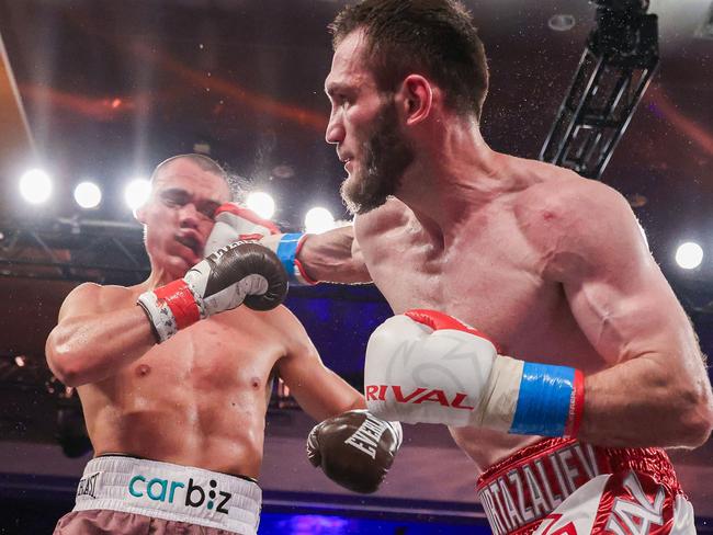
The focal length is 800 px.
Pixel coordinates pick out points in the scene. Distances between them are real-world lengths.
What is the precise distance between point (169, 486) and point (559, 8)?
374 centimetres

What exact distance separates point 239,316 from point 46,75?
3.75m

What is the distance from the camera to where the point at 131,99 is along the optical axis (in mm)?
5930

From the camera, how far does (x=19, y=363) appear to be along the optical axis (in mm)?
6957

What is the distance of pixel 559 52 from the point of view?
5129 mm

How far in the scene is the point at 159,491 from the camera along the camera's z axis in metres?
2.30

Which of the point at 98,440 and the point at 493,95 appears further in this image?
the point at 493,95

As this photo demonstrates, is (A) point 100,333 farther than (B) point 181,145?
No

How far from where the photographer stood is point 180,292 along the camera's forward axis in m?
2.29

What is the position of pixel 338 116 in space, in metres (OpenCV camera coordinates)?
(-0.04, -0.34, 1.77)

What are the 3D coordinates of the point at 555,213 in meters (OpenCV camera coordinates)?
(0.38, -0.10, 1.52)

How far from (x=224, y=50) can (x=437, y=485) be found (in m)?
3.90

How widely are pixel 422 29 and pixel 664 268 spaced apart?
4799mm

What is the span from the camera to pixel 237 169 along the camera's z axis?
254 inches

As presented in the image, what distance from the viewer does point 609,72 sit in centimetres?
470

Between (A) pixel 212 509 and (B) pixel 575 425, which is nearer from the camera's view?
(B) pixel 575 425

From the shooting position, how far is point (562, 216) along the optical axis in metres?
1.50

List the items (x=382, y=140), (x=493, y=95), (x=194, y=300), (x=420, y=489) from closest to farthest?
(x=382, y=140), (x=194, y=300), (x=493, y=95), (x=420, y=489)

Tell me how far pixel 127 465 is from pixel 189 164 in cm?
124

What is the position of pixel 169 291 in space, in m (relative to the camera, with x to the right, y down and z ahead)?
(-0.54, 0.07, 2.30)

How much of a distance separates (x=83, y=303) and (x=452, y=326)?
5.25ft

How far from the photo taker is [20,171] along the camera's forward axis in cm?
634

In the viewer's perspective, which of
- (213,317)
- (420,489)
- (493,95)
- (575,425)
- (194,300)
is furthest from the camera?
(420,489)
